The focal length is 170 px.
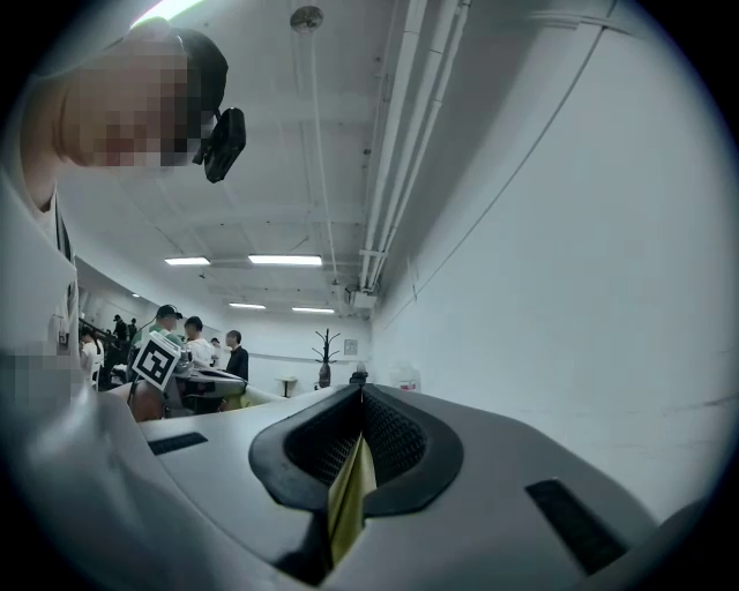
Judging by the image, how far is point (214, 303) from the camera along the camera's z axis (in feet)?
15.86

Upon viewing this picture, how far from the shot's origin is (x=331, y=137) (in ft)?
5.63

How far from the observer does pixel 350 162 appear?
6.669 ft

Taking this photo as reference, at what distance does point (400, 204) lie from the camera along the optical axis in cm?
156.0

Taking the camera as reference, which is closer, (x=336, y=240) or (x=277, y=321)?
(x=336, y=240)

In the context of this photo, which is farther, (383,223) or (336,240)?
(336,240)

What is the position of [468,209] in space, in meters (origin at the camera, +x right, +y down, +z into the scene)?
(0.709, -0.623, 1.086)

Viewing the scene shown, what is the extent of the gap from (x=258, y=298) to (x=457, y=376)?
5657mm

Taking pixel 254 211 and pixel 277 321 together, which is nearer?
pixel 254 211

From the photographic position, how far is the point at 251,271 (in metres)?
3.98

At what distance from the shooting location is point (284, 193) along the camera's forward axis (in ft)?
7.73

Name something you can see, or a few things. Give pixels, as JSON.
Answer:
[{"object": "cloth", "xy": [346, 498]}]

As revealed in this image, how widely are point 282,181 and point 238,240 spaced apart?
1.81m

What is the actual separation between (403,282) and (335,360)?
3.80m

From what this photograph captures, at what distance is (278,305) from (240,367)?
11.747ft

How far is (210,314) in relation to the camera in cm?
464.3

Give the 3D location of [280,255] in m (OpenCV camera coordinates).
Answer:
(-1.362, -0.609, 2.443)

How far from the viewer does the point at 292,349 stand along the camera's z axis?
210.12 inches
